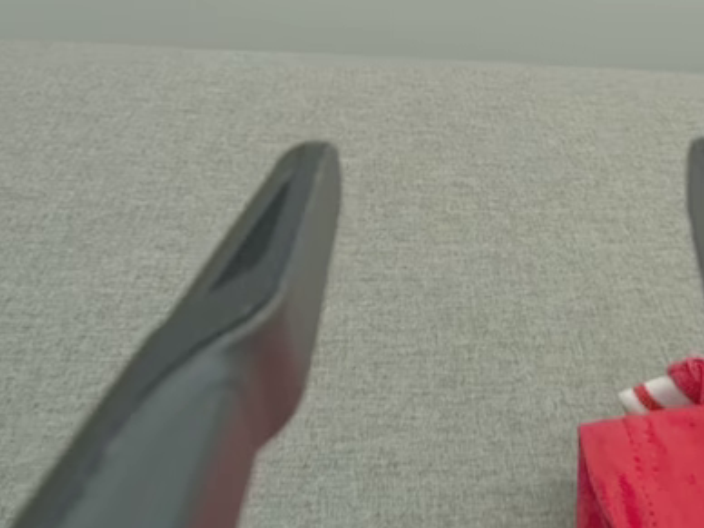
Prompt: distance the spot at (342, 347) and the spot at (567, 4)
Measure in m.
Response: Approximately 0.489 meters.

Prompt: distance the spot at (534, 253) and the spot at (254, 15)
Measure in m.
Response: Approximately 0.460 meters.

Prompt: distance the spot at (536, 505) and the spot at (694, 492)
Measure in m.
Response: Approximately 0.048 meters.

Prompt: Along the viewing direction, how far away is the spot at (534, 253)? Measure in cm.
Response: Approximately 33.2 centimeters.

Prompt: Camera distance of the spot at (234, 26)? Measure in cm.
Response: Approximately 72.7 centimeters.

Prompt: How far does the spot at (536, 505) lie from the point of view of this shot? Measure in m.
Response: Approximately 0.254 meters.

